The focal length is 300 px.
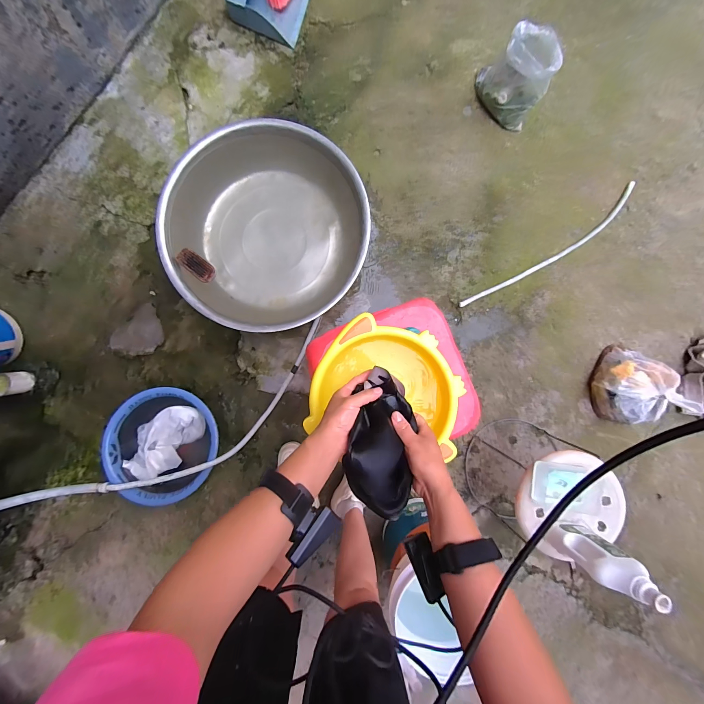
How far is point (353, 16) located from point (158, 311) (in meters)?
1.33

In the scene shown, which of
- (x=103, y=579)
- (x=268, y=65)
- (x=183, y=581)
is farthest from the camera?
(x=268, y=65)

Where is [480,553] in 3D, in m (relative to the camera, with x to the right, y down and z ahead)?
(0.143, 0.224, 0.331)

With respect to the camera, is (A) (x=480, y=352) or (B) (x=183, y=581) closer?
(B) (x=183, y=581)

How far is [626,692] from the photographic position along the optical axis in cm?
106.8

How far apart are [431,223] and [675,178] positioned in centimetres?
95.1

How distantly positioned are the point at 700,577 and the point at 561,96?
1880 mm

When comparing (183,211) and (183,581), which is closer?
(183,581)

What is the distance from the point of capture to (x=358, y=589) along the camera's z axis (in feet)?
2.04

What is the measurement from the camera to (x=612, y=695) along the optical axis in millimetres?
1060

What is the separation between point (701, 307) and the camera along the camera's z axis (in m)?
1.13

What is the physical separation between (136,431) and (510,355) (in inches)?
52.95

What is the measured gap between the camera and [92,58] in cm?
96.1

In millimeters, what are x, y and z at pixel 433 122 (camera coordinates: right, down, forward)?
(304, -849, 1106)

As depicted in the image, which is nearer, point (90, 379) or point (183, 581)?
point (183, 581)

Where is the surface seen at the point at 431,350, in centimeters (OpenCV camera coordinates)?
(14.1, -0.3, 53.1)

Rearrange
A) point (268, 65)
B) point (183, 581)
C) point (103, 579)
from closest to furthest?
point (183, 581) < point (103, 579) < point (268, 65)

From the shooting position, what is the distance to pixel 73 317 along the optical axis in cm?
109.6

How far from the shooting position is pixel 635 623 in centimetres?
110.1

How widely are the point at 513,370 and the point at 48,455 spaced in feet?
5.66

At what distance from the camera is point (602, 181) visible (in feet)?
3.70

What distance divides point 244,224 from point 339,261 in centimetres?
35.3

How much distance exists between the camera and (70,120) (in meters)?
1.00
